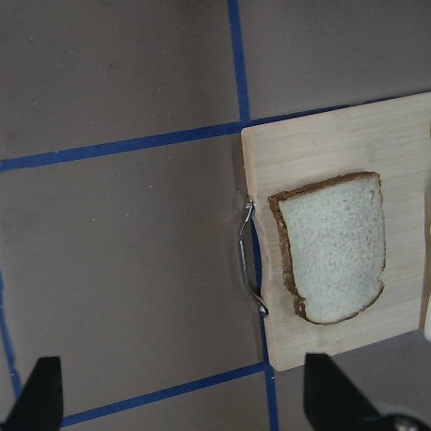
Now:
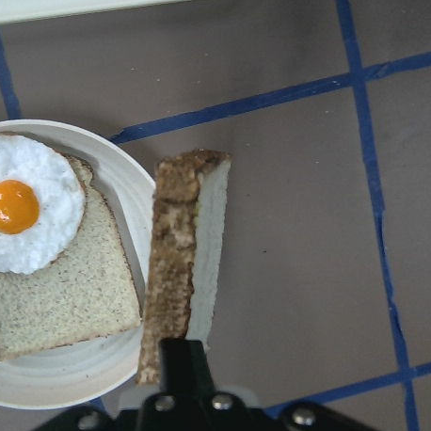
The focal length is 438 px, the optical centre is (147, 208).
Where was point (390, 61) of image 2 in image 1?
[5, 159]
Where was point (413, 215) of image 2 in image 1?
[33, 294]
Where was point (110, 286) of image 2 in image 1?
out of view
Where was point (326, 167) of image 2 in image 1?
out of view
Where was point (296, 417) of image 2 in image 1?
on the gripper
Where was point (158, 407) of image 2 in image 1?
on the gripper
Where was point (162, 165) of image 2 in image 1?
moved
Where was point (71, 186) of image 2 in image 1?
out of view
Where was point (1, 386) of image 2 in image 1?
out of view
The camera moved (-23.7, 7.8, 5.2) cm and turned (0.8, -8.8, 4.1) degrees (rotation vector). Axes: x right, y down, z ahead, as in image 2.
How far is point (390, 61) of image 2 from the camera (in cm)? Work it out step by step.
Same point in image 1: (5, 159)
Lens distortion: small
With the camera's turn undone = (5, 159) rotated by (-0.8, 8.8, -4.1) degrees = (74, 174)
Parallax in x = 74 - 390 = -316 px
Pixels from centre = 74 - 147 = -73 px
Depth = (focal length · move right - pixels from centre · move ahead) / parallax = (438 · (-23.7) - (-73) · 5.2) / (-316) = (-10380.6 - (-379.6)) / (-316) = -10001 / (-316) = 31.6 cm
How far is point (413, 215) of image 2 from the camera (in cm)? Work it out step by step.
Same point in image 1: (33, 294)
Lens distortion: small
With the camera's turn undone = (33, 294) rotated by (-0.8, 8.8, -4.1) degrees = (109, 303)
Parallax in x = 109 - 413 = -304 px
Pixels from centre = 109 - 147 = -38 px
Depth = (focal length · move right - pixels from centre · move ahead) / parallax = (438 · (-23.7) - (-38) · 5.2) / (-304) = (-10380.6 - (-197.6)) / (-304) = -10183 / (-304) = 33.5 cm
